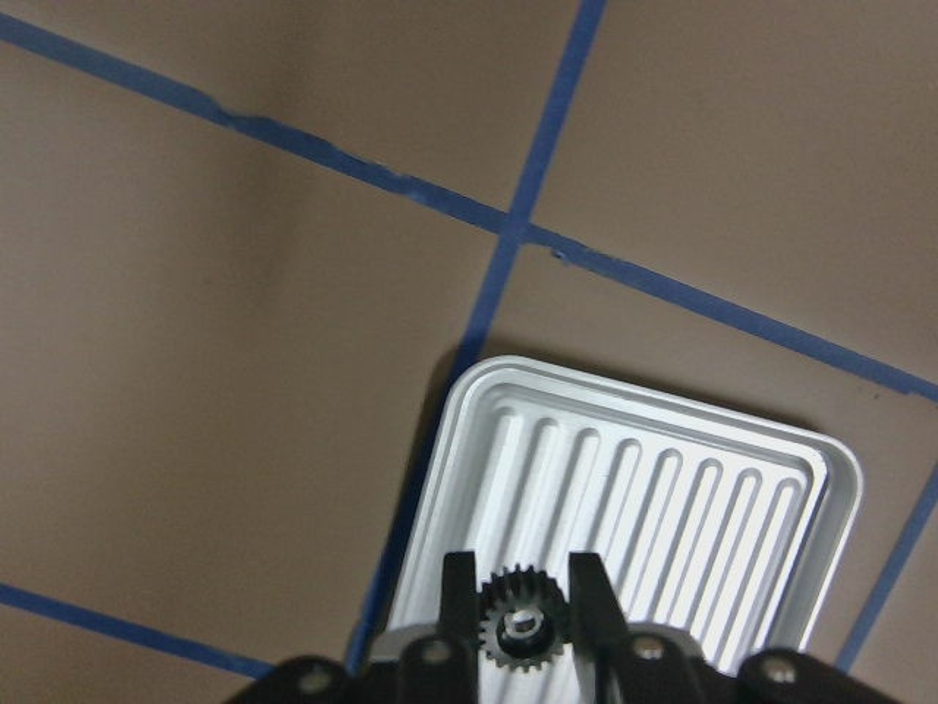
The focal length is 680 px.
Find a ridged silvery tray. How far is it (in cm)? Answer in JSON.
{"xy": [714, 512], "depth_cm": 32.4}
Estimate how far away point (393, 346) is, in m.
0.300
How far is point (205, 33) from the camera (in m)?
0.269
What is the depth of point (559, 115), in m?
0.284
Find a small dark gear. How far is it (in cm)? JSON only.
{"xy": [525, 612], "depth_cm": 14.7}
